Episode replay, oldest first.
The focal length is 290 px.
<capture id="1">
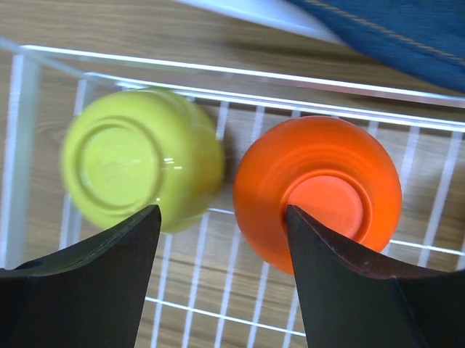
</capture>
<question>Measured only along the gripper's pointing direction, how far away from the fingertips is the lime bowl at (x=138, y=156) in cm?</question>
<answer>about 3.5 centimeters</answer>
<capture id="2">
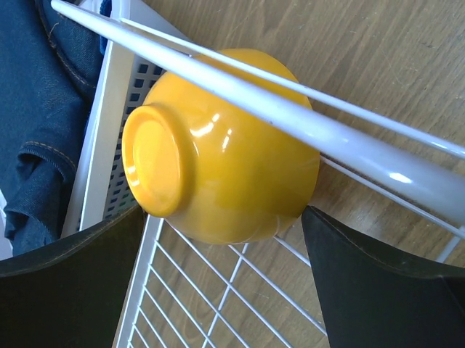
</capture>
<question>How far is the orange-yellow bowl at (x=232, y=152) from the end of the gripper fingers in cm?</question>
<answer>about 4.4 centimeters</answer>
